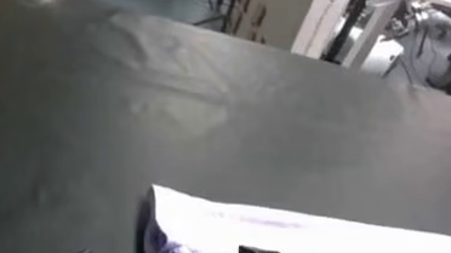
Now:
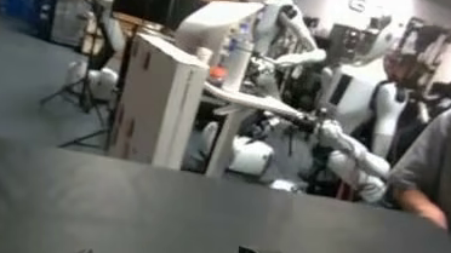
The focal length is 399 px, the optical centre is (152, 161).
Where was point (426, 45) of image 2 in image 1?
out of view
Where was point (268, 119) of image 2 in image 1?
[414, 12]
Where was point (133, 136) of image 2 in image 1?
[262, 25]
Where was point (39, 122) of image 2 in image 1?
[149, 4]
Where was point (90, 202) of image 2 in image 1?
[301, 103]
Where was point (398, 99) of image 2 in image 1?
out of view
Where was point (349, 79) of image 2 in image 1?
out of view
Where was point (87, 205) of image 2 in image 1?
[299, 105]
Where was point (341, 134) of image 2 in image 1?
out of view
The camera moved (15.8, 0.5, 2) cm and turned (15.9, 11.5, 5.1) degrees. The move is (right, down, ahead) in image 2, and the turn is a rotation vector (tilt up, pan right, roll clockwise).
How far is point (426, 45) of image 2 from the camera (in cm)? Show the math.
Match in image 1: out of view, so can't triangulate
Estimated depth ≈ 225.3 cm
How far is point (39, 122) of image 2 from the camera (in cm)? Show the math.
Match in image 1: (149, 4)
Lens distortion: small
Corrected for the turn = (149, 4) rotated by (-15.9, -11.5, -5.1) degrees = (61, 124)
Disparity in x = 61 - 39 = 22 px
Pixels from centre = 61 - 152 = -91 px
Depth = (focal length · move right - pixels from centre · move ahead) / disparity = (399 · 15.8 - (-91) · 2) / 22 = (6304.2 - (-182)) / 22 = 6486.2 / 22 = 294.8 cm
